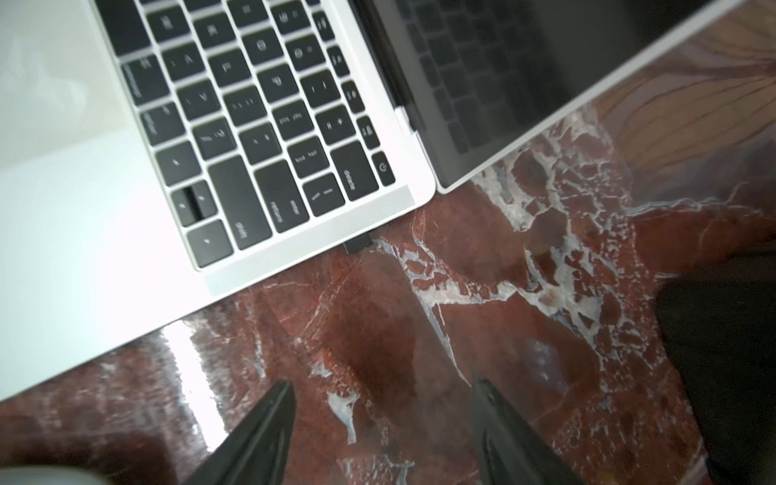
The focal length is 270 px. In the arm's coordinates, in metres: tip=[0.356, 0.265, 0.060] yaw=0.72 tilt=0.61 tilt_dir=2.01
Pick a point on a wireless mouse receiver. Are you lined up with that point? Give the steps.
Wireless mouse receiver: pixel (358, 244)
Spot straight below the gripper: (366, 355)
Offset right in the picture: about -0.006 m
Offset up in the picture: about 0.053 m
Picture right, in the arm's axes = (cos(yaw), sin(yaw)) = (cos(0.72), sin(0.72)) = (0.752, 0.659)
Picture up, in the arm's axes = (-sin(yaw), cos(yaw)) = (-0.659, 0.752)
Move = offset right * picture right + offset up * picture up = -0.006 * (0.752, 0.659) + 0.053 * (-0.659, 0.752) = (-0.039, 0.036) m
Target = tip + move = (0.356, 0.265) + (-0.039, 0.036) = (0.317, 0.301) m
Distance to move = sqrt((-0.039)^2 + 0.036^2) = 0.053 m
Lined up (within 0.02 m)? 0.053 >= 0.02, so no
